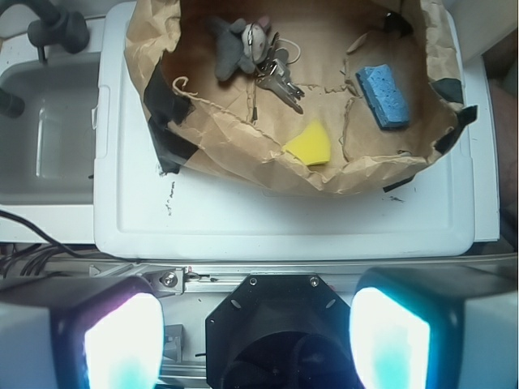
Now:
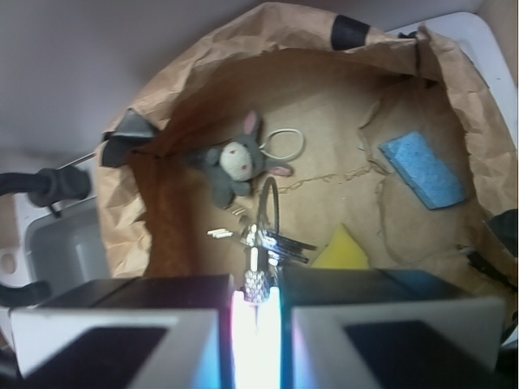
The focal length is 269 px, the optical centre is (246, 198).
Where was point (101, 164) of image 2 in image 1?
out of view
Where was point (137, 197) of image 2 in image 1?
[177, 3]
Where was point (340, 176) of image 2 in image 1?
[322, 88]
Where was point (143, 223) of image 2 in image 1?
[177, 20]
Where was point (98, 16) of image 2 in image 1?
out of view
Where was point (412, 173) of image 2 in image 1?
[376, 92]
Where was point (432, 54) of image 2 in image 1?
out of view
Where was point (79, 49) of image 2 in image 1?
out of view
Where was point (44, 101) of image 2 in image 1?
out of view
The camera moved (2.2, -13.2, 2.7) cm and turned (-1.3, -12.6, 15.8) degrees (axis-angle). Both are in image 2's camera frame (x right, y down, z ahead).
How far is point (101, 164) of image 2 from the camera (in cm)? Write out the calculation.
In image 1: out of view, so can't triangulate
Depth by eye: about 15.5 cm
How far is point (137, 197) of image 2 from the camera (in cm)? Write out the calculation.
In image 1: (177, 3)
Lens distortion: too large to triangulate
Depth by eye: about 16.6 cm
